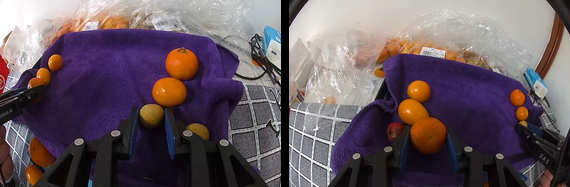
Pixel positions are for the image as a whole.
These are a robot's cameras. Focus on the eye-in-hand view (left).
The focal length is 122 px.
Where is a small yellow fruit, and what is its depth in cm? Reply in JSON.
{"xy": [151, 116], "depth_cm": 10.6}
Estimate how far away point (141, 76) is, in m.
0.165
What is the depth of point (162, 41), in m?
0.185
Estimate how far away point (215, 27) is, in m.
0.226
